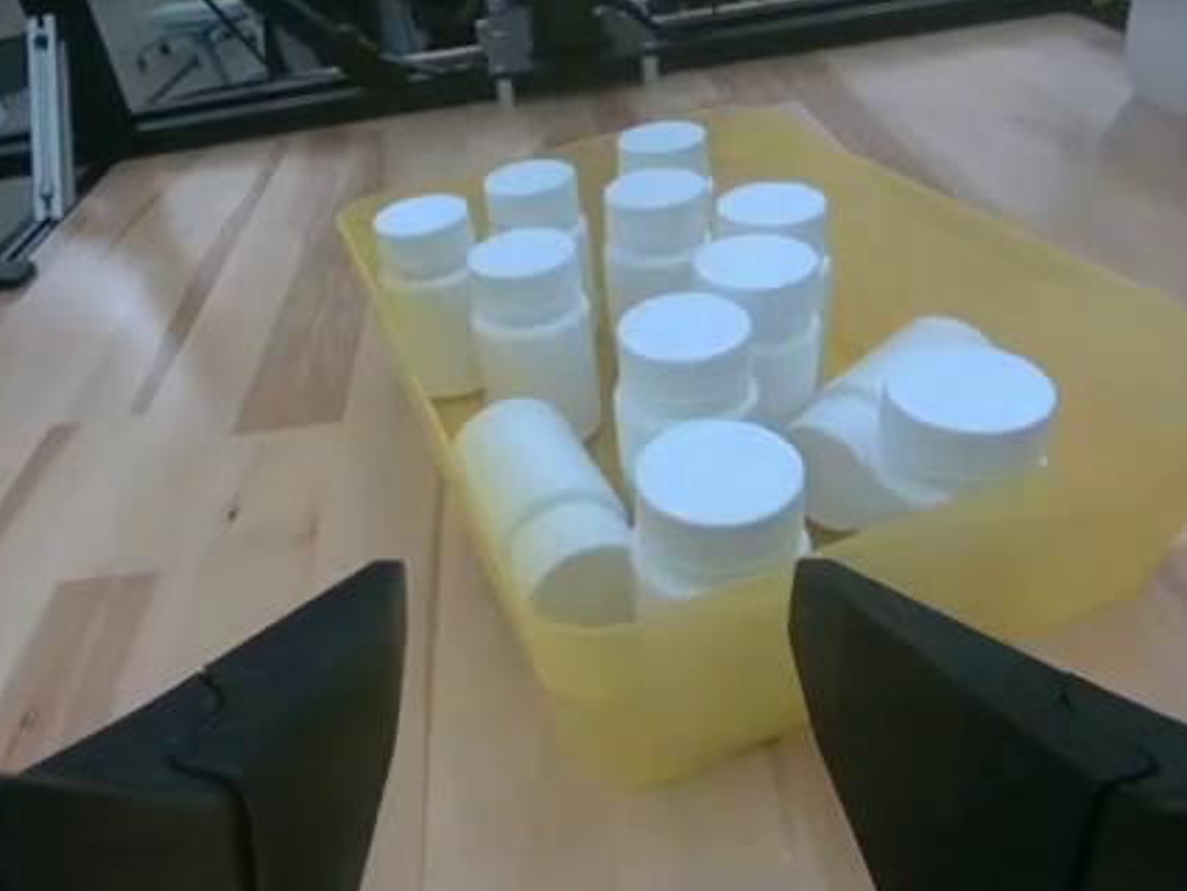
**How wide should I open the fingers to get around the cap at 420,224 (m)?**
Approx. 0.034 m.

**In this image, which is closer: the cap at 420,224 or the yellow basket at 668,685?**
The yellow basket.

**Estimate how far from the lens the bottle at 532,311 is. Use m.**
Approx. 0.289 m.

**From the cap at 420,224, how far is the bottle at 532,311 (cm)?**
Approx. 6.5 cm.

